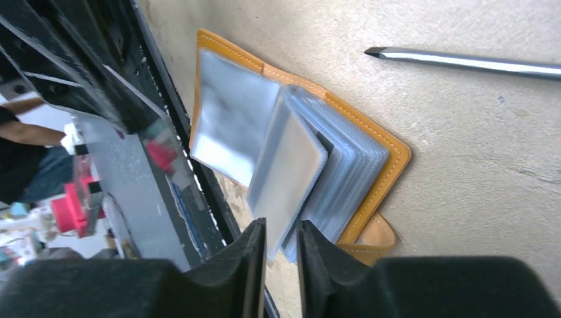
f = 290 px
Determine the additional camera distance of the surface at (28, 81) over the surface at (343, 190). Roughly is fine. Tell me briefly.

4 centimeters, approximately.

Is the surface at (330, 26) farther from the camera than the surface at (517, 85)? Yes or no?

yes

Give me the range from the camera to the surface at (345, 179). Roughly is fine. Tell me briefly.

Close to 14 centimeters.

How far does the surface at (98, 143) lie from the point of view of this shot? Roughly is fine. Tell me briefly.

Close to 62 centimeters.

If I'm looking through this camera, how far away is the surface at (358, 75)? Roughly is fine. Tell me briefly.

That's 15 centimeters.

